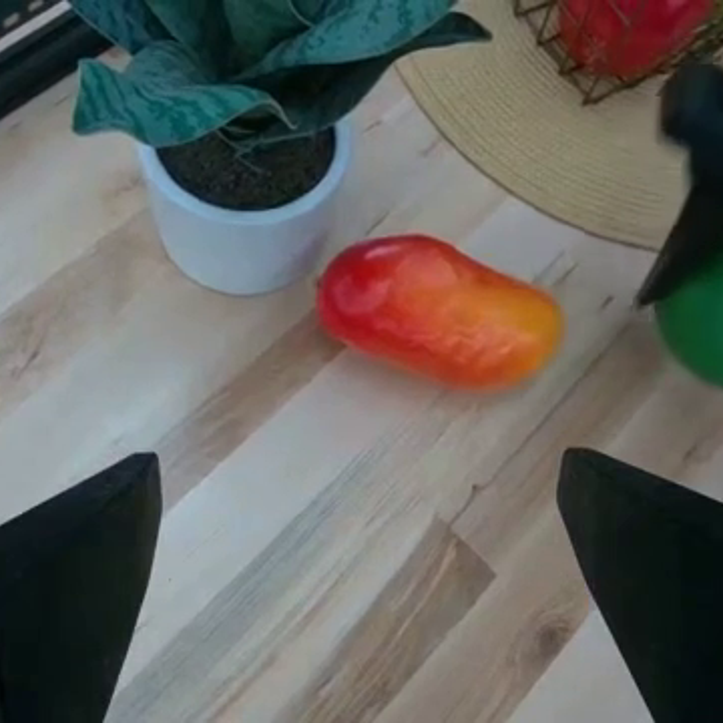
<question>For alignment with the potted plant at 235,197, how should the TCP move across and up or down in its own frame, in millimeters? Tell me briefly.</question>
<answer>It's 39 millimeters left and 29 millimeters up.</answer>
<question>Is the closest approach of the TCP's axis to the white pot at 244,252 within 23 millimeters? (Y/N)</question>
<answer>N</answer>
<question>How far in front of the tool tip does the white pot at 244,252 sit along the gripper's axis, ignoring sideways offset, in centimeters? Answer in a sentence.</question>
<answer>The axial distance from the jaws to the white pot at 244,252 is 20.2 centimeters.</answer>
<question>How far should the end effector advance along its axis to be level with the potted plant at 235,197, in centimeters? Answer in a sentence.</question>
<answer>Only counting the approach direction, the potted plant at 235,197 is forward of the fingertip plane by 19.4 centimeters.</answer>
